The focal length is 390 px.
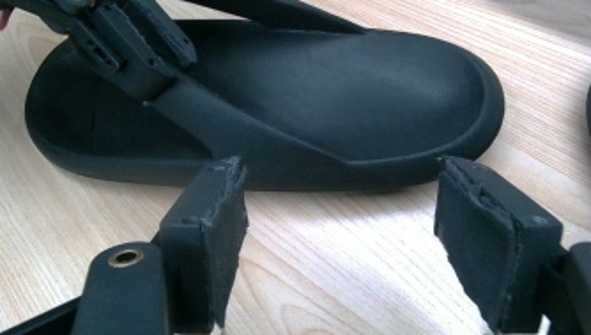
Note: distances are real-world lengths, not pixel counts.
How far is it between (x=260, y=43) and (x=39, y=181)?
0.162 m

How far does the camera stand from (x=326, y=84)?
20.6 centimetres

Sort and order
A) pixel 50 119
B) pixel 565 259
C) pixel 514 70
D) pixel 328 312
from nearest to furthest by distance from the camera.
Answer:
pixel 565 259, pixel 328 312, pixel 514 70, pixel 50 119

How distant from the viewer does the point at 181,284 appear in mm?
71

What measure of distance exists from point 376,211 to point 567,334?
0.397 feet

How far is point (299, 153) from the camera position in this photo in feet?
0.568

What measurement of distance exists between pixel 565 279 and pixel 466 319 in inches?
4.04

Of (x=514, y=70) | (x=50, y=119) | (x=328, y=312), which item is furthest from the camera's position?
(x=50, y=119)

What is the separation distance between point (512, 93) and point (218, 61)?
0.163 m

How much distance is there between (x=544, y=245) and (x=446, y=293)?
103 mm

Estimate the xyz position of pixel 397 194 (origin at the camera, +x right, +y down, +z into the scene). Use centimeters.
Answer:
(5.0, 1.3, 18.6)

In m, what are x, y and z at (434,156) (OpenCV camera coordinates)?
(0.063, -0.005, 0.171)

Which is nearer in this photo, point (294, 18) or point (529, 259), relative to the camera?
point (529, 259)

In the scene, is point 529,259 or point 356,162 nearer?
point 529,259

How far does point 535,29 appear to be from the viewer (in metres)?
0.212

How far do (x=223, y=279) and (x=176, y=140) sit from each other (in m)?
0.143

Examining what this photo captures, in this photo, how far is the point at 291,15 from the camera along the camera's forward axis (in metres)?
0.217

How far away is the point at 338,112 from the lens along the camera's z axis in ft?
0.646

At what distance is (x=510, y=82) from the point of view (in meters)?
0.200

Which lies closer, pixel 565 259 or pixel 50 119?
pixel 565 259

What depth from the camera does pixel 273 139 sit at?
173mm

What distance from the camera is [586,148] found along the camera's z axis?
6.86 inches

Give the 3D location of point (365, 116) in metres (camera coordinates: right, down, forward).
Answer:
(0.035, -0.026, 0.193)
